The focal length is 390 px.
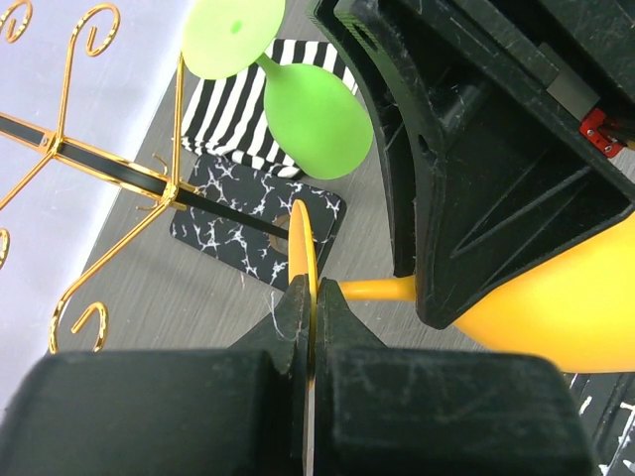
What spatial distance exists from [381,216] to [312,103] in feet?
0.70

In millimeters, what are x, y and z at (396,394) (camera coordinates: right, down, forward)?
(6, 13, 32)

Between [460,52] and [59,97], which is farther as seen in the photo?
[59,97]

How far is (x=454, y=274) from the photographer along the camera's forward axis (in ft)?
0.44

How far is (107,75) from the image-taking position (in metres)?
0.64

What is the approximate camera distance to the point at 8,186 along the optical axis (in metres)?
0.58

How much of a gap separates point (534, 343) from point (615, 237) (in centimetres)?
4.9

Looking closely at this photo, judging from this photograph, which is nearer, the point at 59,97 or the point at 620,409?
the point at 620,409

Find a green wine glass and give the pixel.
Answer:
(313,119)

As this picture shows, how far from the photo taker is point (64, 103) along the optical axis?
0.31m

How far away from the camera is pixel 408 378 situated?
0.03 m

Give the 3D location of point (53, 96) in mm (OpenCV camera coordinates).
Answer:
(-403, -218, 586)

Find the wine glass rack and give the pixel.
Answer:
(109, 169)

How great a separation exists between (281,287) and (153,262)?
25.7cm

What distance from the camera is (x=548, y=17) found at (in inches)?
3.24

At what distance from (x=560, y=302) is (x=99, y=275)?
0.72 m

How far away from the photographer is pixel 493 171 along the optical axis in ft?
0.37

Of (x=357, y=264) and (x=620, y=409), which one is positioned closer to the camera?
(x=620, y=409)

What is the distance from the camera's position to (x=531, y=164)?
11.5 cm
